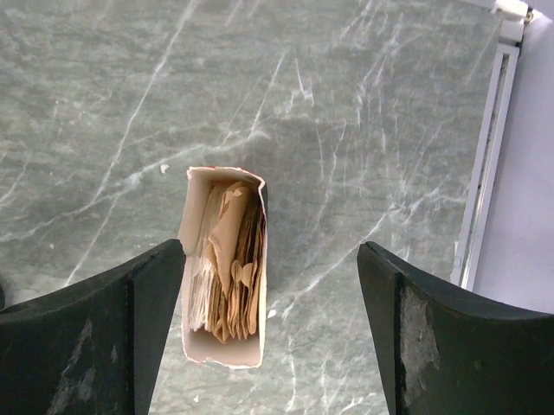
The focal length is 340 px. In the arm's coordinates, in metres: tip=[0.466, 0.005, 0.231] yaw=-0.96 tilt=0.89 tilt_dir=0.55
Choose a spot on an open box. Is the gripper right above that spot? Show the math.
Open box: pixel (223, 268)
Spot straight below the gripper: (268, 226)
Offset right in the image ≈ -0.033 m
Offset up in the image ≈ -0.029 m
Image right, in the arm's axes = (cos(yaw), sin(yaw)) = (cos(-0.96), sin(-0.96)) = (0.574, -0.819)
Image up, in the arm's axes = (-sin(yaw), cos(yaw)) = (0.819, 0.574)
Move = offset right × image right + offset up × image up = -0.033 × (0.574, -0.819) + (-0.029) × (0.819, 0.574) = (-0.043, 0.010) m
Target = tip + move = (0.466, 0.005) + (-0.043, 0.010) = (0.423, 0.015) m
Distance to move = √((-0.043)² + 0.010²) = 0.044 m
Lined up (within 0.02 m)? 0.044 ≥ 0.02, so no
